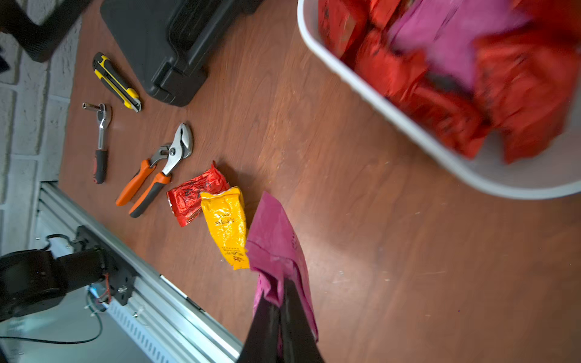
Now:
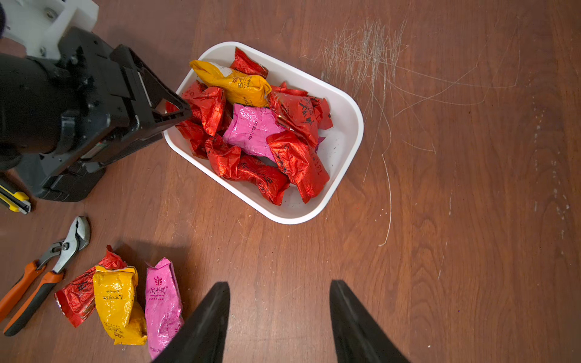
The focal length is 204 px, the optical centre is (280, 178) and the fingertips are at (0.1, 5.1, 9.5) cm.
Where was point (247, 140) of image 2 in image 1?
[429, 42]
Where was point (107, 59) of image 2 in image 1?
out of view
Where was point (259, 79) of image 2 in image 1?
out of view
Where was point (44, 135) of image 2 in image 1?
out of view
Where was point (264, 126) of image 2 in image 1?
[469, 17]
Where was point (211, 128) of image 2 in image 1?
[384, 11]
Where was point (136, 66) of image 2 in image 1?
out of view
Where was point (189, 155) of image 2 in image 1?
[331, 56]
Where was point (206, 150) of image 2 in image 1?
[370, 50]
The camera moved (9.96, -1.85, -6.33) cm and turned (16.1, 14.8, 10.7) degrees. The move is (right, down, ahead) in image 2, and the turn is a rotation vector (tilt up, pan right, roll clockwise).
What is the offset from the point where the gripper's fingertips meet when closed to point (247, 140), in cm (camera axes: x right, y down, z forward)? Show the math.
Same point in image 1: (429, 42)
Lens distortion: small
Without the rotation = (429, 42) rotated by (-16.1, -14.8, -10.7) degrees = (331, 109)
Shift in x = 331 − 247 = 84 px
Pixels from centre = 331 − 280 = 51 px
Depth = (focal length × move right − pixels from centre × move ahead) ÷ shift = (204 × 9.96 − 51 × (-6.33)) ÷ 84 = (2031.84 − (-322.83)) ÷ 84 = 2354.67 ÷ 84 = 28.0 cm
Right of the camera ≈ -4.7 cm
Down from the camera ≈ -4.9 cm
From the fingertips = (right, down, depth) − fingertips = (-4.7, -4.9, 28.0) − (0.1, 5.1, 9.5) = (-4.8, -10.0, 18.5) cm
Would the fingertips close on that exact spot? no
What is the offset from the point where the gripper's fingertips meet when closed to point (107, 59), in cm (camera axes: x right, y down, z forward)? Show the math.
Same point in image 1: out of view, so can't triangulate
Depth by eye ≈ 15.5 cm
Right of the camera ≈ -13.3 cm
Down from the camera ≈ -8.5 cm
From the fingertips = (right, down, depth) − fingertips = (-13.3, -8.5, 15.5) − (0.1, 5.1, 9.5) = (-13.4, -13.6, 6.0) cm
Would the fingertips close on that exact spot? no
